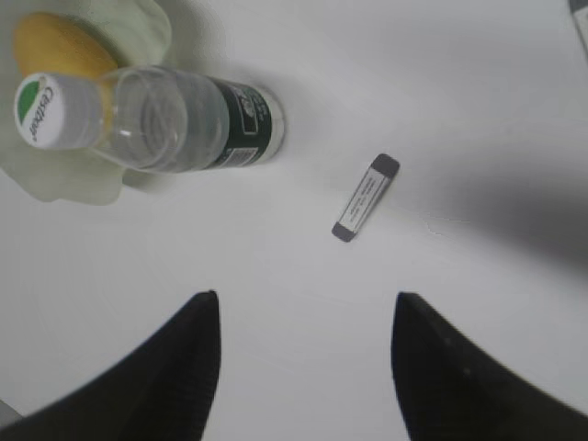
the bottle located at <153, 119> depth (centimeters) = 21.9
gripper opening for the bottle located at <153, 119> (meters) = 0.051
